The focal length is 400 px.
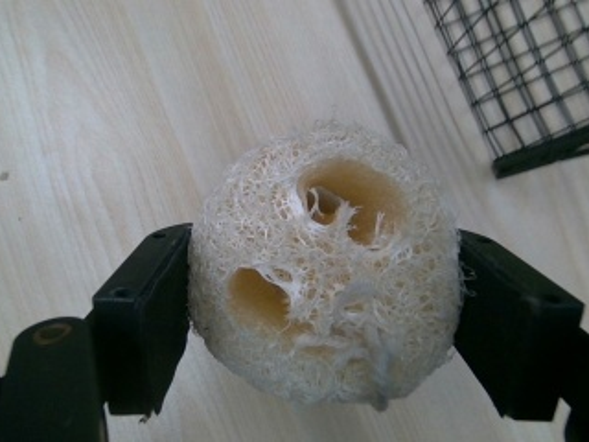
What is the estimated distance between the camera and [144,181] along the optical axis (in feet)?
0.558

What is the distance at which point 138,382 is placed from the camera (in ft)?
0.220

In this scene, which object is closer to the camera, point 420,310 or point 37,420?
point 37,420

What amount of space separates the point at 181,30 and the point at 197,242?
0.135 m

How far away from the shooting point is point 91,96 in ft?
0.558

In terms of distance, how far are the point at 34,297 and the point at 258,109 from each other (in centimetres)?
12.6

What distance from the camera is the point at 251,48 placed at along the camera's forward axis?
17.7 centimetres

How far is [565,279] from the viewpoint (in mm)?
183

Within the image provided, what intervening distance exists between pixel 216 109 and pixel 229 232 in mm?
116

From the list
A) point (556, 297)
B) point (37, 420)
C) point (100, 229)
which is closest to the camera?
point (37, 420)

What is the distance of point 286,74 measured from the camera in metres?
0.178

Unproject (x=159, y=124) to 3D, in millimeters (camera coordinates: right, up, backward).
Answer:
(-59, 42, -172)

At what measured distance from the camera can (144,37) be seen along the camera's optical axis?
0.568 ft

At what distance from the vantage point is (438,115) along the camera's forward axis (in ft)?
0.600

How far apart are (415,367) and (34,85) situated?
0.611 ft

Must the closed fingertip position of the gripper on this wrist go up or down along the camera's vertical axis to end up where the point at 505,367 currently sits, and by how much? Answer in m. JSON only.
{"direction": "down", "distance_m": 0.019}

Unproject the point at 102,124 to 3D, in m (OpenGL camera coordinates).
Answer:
(-0.084, 0.042, -0.170)

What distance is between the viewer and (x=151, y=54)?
17.3cm

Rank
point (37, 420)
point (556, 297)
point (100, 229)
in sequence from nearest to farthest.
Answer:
1. point (37, 420)
2. point (556, 297)
3. point (100, 229)

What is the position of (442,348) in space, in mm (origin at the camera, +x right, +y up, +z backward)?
(27, -24, -75)

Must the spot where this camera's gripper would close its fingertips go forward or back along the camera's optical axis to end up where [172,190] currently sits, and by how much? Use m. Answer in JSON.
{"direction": "forward", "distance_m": 0.058}

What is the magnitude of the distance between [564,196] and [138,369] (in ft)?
0.633

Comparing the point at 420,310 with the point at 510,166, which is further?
the point at 510,166

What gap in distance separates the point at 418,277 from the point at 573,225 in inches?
6.06

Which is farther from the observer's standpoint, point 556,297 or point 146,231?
point 146,231

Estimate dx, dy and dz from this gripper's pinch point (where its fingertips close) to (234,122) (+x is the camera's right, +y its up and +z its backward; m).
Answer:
(-0.030, 0.050, -0.062)

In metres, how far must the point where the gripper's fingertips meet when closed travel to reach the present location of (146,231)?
0.088
